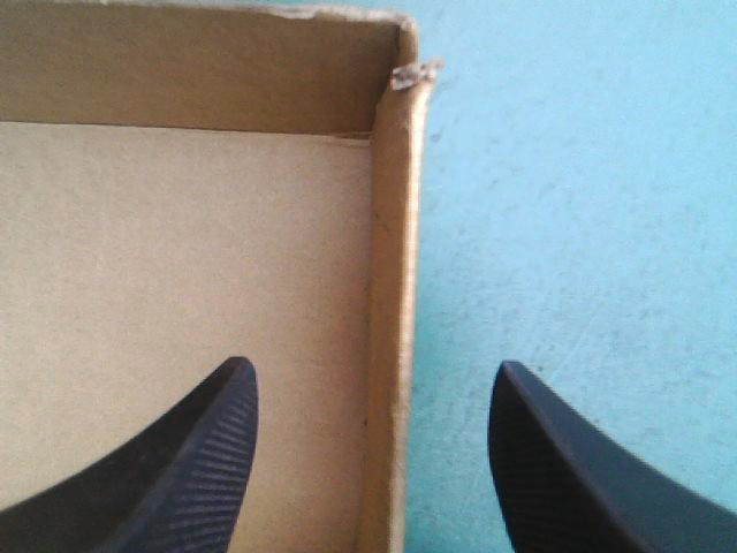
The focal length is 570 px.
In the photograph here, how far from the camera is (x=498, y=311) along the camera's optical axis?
234 mm

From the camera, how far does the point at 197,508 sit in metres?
0.086

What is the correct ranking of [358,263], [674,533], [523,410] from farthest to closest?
1. [358,263]
2. [523,410]
3. [674,533]

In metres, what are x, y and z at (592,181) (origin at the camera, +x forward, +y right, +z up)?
(0.233, 0.092, 0.028)

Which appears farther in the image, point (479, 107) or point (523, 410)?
point (479, 107)

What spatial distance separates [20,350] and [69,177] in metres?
0.073

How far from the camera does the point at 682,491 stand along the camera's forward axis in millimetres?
75

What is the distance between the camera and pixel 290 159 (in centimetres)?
23.2

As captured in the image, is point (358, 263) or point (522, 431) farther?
point (358, 263)

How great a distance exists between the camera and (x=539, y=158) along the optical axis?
0.233m

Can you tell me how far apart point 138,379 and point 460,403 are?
13.1cm

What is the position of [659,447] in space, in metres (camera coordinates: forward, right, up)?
(0.235, 0.119, -0.081)

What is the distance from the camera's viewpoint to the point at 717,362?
23.4 cm

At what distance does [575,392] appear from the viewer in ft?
0.769

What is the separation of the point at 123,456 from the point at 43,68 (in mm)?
140

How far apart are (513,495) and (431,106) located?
0.165 m

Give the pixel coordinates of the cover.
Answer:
(394, 219)

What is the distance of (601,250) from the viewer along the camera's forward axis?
23.4 cm
